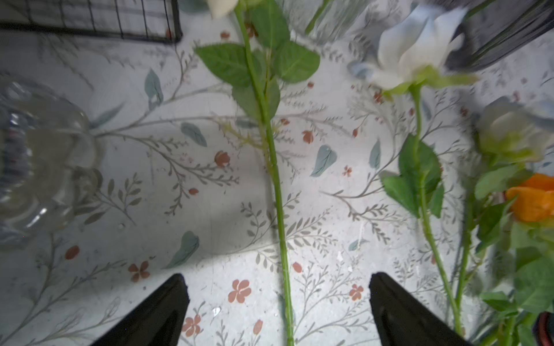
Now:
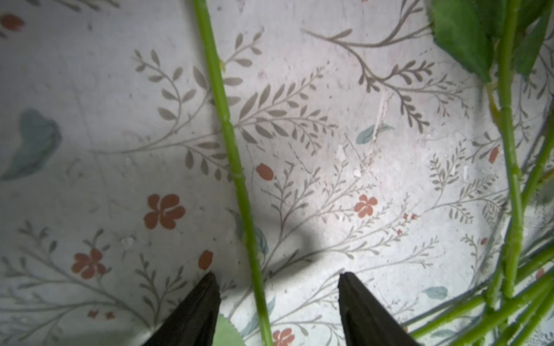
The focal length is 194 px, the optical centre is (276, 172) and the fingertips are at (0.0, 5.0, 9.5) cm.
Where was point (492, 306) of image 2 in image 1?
out of view
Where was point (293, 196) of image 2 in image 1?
[312, 283]
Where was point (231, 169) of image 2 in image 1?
[281, 264]
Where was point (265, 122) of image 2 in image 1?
[298, 237]
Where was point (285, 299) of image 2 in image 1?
out of view
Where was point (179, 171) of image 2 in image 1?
[251, 265]
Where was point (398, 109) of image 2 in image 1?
[371, 230]
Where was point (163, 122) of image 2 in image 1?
[248, 237]
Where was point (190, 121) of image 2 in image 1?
[261, 237]
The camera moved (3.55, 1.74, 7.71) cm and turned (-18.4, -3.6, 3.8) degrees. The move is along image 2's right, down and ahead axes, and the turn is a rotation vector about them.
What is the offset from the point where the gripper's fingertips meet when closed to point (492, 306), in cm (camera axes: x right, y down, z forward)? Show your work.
Same point in image 1: out of view, so can't triangulate
Estimated depth ≈ 14.2 cm
Right of the camera ≈ 15.8 cm
Down from the camera ≈ 9.2 cm
Offset = (right, down, depth) - fingertips = (15.8, 9.2, 14.2) - (0.0, 5.0, 9.5) = (15.8, 4.2, 4.7) cm
Between the fingers? no
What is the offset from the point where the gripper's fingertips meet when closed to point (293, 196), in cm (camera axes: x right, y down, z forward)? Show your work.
Same point in image 1: (312, 283)
Lens distortion: small
With the camera's turn undone = (312, 283) rotated by (18.4, 3.6, -3.8) degrees = (325, 209)
Shift in x = 325 - 293 = 32 px
Pixels from centre = 325 - 276 = 49 px
Depth = (focal length × move right - pixels from centre × move ahead) / shift = (194 × 3.55 - 49 × 7.71) / 32 = (688.7 - 377.79) / 32 = 310.91 / 32 = 9.7 cm
Right of the camera = (x - centre x) × depth / focal length = (293 - 276) × 9.7 / 194 = 0.8 cm
Down from the camera = (y - centre y) × depth / focal length = (196 - 172) × 9.7 / 194 = 1.2 cm
Offset = (right, down, depth) - fingertips = (0.8, 1.2, 9.7) - (0.0, 5.0, 9.5) = (0.8, -3.8, 0.2) cm
Between the fingers? no
